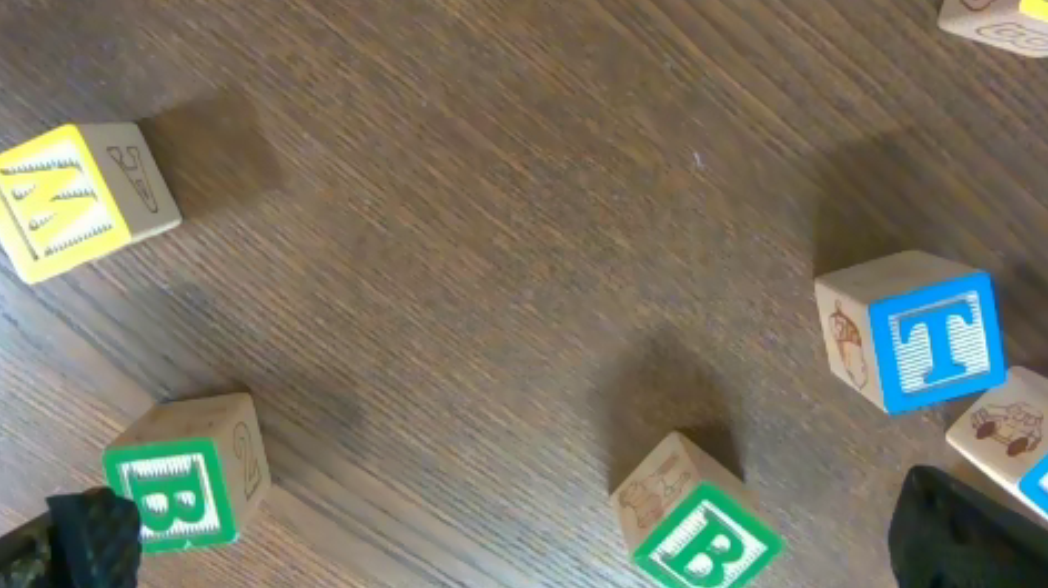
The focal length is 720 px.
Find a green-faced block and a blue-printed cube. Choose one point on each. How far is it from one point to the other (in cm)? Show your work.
Green-faced block: at (702, 544), depth ≈ 18.7 cm
Blue-printed cube: at (909, 302), depth ≈ 17.4 cm
Difference in the image plane ≈ 7.9 cm
Depth difference = 18.7 − 17.4 = 1.3 cm
Distance = √(difference in the image plane² + depth difference²) = √(7.9² + 1.3²) = 8.0 cm
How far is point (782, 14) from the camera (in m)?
0.191
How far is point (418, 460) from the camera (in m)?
0.216
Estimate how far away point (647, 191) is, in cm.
20.0
